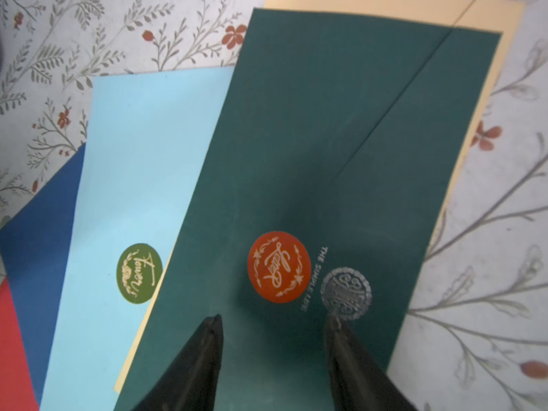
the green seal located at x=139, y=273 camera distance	13.4 centimetres
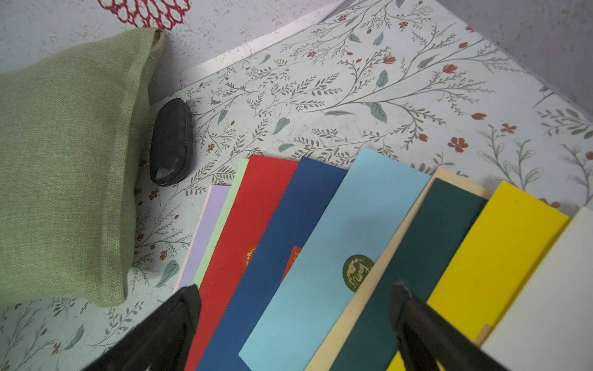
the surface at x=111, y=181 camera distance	24.3 centimetres
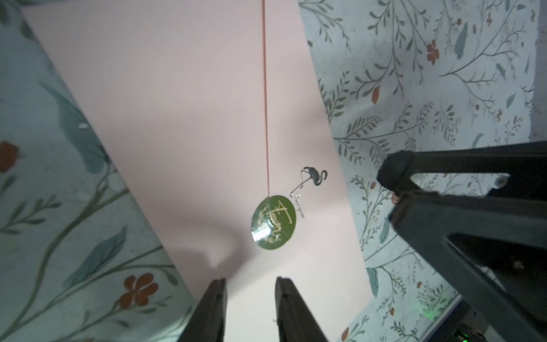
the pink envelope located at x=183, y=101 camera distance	8.0 centimetres
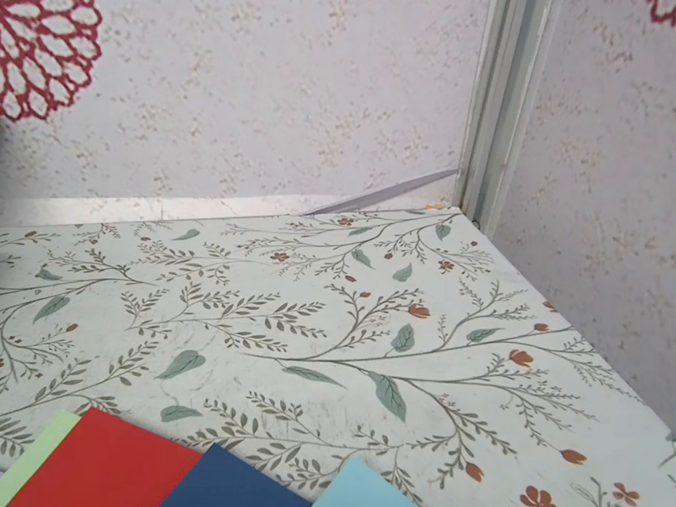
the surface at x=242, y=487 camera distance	21.6 centimetres
